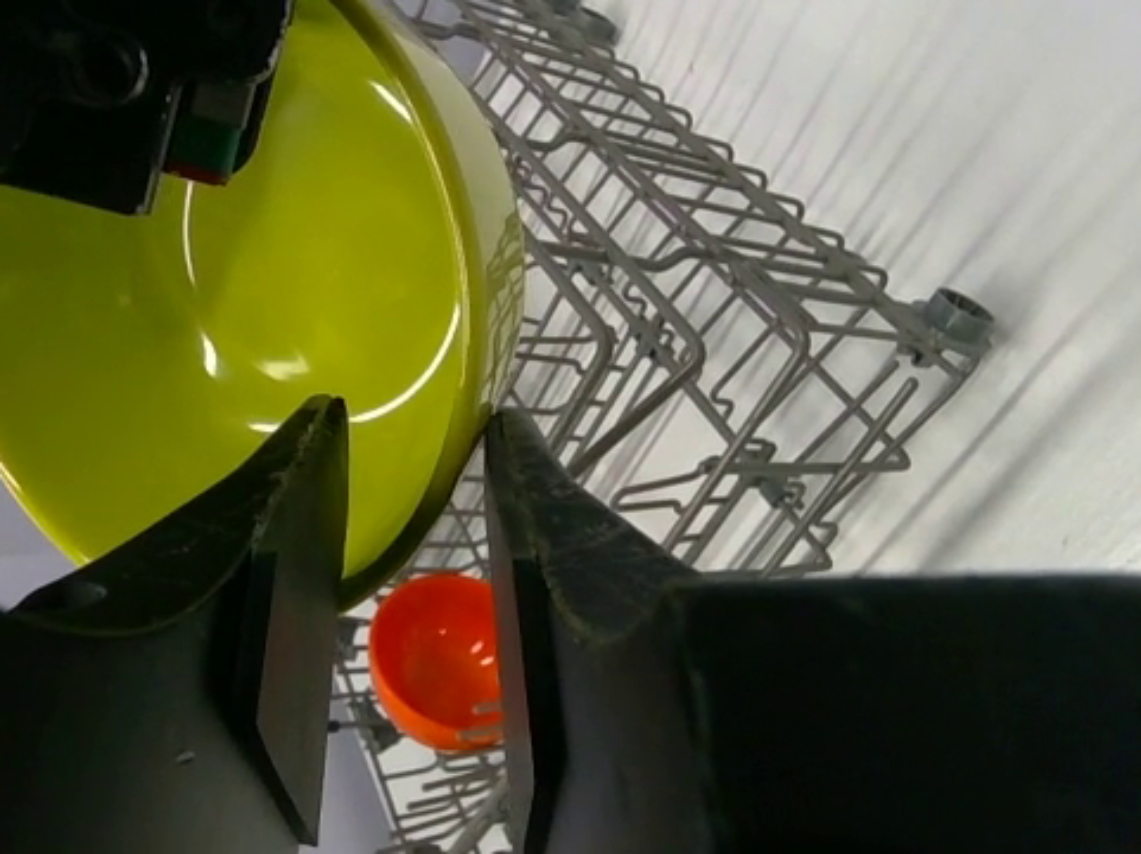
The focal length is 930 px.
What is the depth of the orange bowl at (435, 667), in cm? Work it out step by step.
True span ~ 10.7 cm
Edges: (427, 574), (440, 751)
Apparent span = sqrt((440 - 427)**2 + (751 - 574)**2) = 177 px
Depth = focal length * true span / apparent span = 930 * 10.7 / 177 = 56.2 cm
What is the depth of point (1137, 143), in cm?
36.3
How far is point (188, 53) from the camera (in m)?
0.070
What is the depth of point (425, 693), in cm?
54.3
